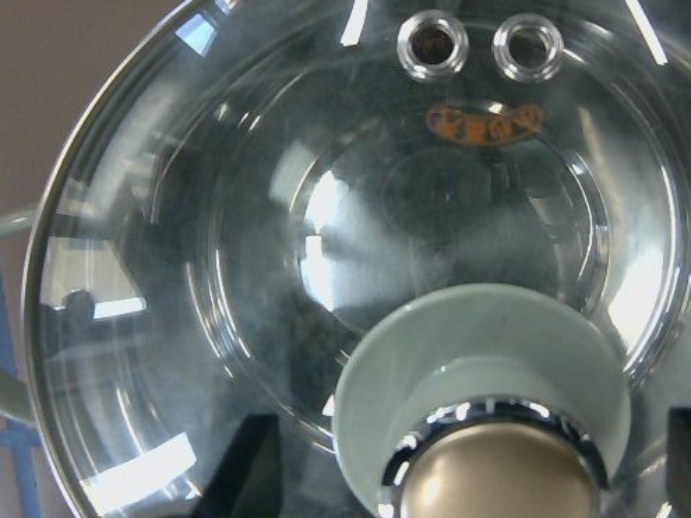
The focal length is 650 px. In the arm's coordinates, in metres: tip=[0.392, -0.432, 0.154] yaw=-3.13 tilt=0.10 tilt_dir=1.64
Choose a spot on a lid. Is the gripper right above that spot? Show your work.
Lid: at (688, 164)
Spot straight below the gripper: (448, 277)
Error right in the picture ≈ 0.083 m
Error up in the picture ≈ 0.052 m
Picture right, in the arm's axes = (cos(yaw), sin(yaw)) = (cos(-3.13), sin(-3.13)) = (-1.000, -0.012)
Picture up, in the arm's axes = (-sin(yaw), cos(yaw)) = (0.012, -1.000)
Move = error right · picture right + error up · picture up = 0.083 · (-1.000, -0.012) + 0.052 · (0.012, -1.000) = (-0.082, -0.053) m
Target = tip + move = (0.392, -0.432) + (-0.082, -0.053) = (0.310, -0.485) m
Length of the move = √((-0.082)² + (-0.053)²) = 0.098 m
Lined up (within 0.02 m)? 0.098 ≥ 0.02, so no
